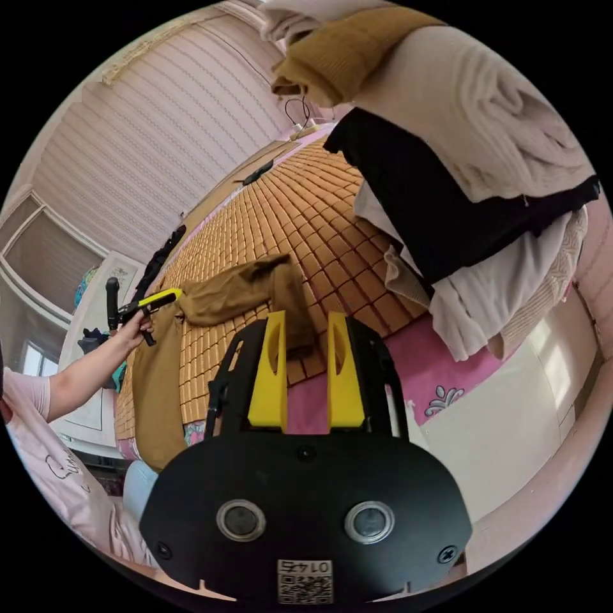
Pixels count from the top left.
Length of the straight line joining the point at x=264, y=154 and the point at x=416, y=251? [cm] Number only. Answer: 146.4
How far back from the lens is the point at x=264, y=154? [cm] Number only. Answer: 98.4
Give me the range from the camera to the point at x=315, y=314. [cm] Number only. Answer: 24.4
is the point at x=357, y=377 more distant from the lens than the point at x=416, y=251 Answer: nope
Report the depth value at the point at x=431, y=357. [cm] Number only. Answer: 15.6
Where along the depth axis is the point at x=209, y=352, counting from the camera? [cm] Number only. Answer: 34.2
